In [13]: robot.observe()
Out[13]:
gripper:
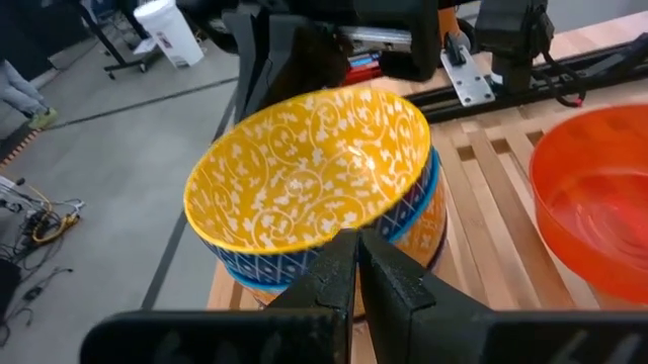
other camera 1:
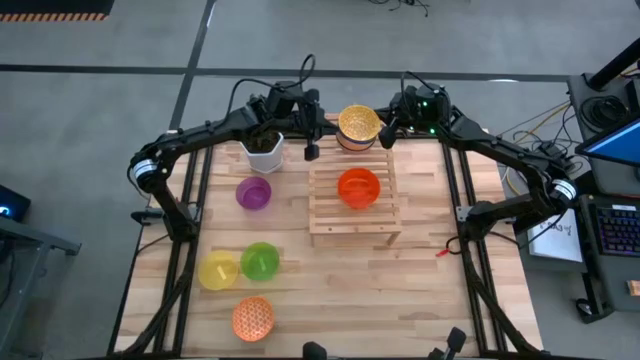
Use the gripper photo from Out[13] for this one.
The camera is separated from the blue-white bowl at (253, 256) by 4.8 inches.
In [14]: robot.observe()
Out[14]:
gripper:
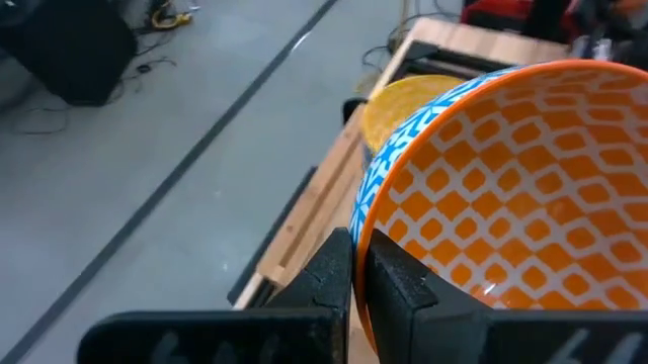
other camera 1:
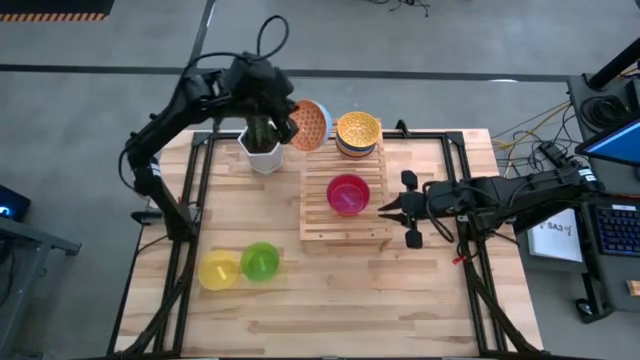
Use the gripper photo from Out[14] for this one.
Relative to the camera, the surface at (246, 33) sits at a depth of 89.2 inches.
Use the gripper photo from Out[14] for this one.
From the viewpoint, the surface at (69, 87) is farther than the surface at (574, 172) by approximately 71.5 inches.
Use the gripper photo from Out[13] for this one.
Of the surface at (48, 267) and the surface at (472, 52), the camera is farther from the surface at (48, 267).
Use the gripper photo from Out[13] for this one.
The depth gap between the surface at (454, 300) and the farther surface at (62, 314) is 63.6 inches.
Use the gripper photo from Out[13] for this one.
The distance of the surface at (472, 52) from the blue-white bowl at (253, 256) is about 26.3 inches.
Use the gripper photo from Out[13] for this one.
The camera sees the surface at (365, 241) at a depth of 3.7 inches.
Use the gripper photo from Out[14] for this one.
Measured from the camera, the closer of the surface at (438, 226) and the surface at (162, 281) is the surface at (438, 226).
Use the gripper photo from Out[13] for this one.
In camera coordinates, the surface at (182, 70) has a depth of 132.6 inches.
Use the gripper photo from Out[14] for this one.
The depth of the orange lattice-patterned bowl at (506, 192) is 5.6 inches.
